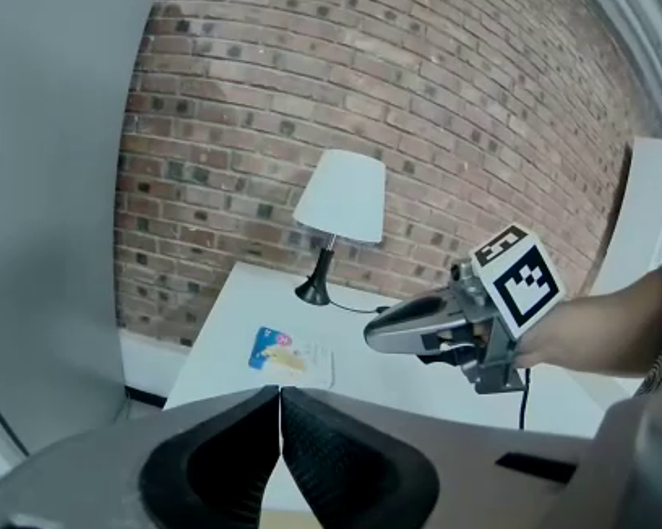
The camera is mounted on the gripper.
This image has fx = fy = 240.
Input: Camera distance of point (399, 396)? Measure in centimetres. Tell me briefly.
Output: The camera is separated from point (399, 396) by 41.3 centimetres.
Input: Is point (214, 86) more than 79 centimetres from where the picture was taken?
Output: no
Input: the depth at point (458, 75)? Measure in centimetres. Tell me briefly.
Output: The range from the camera to point (458, 75) is 63.1 centimetres.
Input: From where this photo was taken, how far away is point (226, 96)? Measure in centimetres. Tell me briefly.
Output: Relative to the camera, point (226, 96) sits at a depth of 52.8 centimetres.
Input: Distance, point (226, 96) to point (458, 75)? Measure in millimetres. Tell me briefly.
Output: As the crow flies, point (226, 96) to point (458, 75) is 688 millimetres.
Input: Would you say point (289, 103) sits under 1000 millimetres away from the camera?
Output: yes
